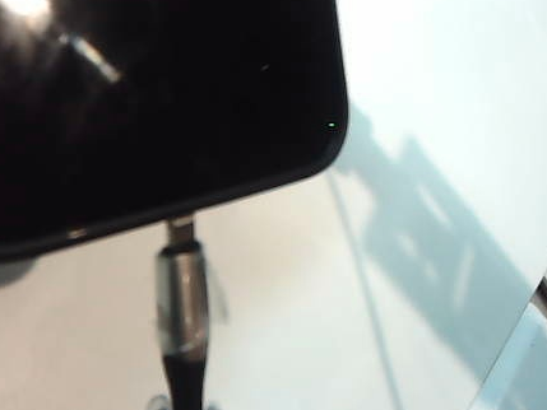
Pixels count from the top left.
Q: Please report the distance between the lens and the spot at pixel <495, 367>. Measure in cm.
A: 32.2
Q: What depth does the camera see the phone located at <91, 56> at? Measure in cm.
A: 8.4
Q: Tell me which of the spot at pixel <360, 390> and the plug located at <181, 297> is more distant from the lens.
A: spot at pixel <360, 390>
